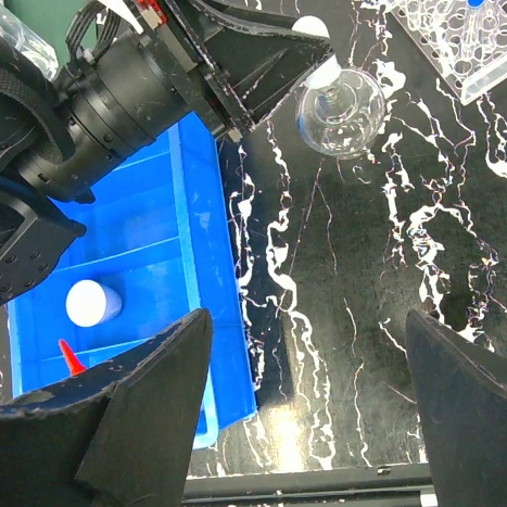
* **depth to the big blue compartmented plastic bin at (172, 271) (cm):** 43.7
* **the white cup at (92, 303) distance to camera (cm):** 41.4
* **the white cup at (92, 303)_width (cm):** 5.0
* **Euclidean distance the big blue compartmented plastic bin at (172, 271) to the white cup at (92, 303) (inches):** 3.2
